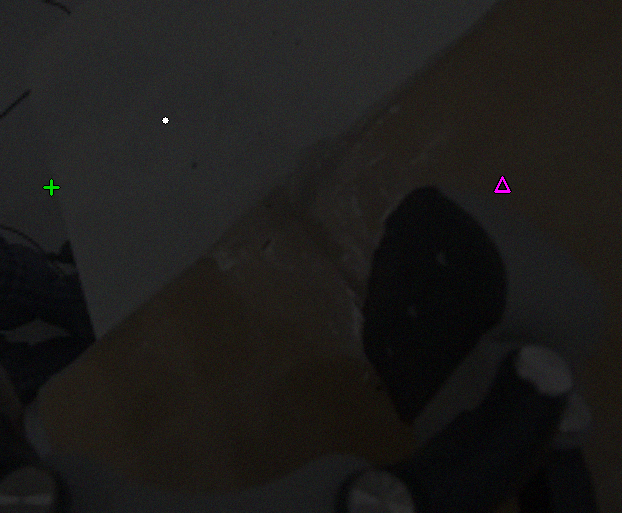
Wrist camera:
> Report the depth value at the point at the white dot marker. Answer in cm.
36.0cm
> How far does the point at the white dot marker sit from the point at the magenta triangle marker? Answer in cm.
30.4cm
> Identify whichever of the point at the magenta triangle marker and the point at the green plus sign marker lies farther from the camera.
the point at the green plus sign marker
